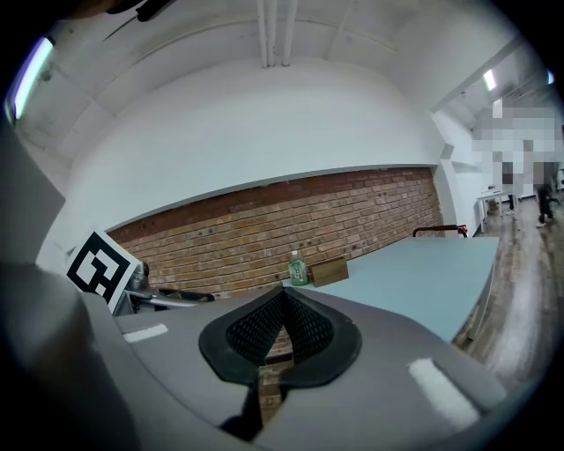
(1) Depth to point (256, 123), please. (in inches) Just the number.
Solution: 30.4
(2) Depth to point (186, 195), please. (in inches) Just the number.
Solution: 27.8
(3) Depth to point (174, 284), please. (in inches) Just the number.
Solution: 30.3
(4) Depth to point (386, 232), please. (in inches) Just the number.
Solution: 37.0
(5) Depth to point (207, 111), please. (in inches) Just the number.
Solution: 29.5
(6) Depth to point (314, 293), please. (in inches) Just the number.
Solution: 3.7
